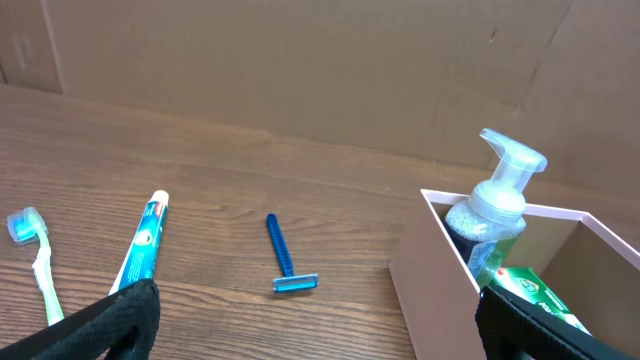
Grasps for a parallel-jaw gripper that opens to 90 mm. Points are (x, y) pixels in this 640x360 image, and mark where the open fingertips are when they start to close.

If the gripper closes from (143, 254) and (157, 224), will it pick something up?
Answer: No

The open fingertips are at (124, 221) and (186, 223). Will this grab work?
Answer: Yes

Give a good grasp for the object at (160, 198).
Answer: [[126, 237], [174, 240]]

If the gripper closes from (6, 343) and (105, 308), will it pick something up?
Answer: No

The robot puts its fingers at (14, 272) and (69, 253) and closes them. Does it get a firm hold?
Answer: Yes

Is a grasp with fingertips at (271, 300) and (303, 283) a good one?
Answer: No

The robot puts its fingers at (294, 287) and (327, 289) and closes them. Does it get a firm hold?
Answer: No

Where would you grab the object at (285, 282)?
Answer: [[287, 268], [308, 315]]

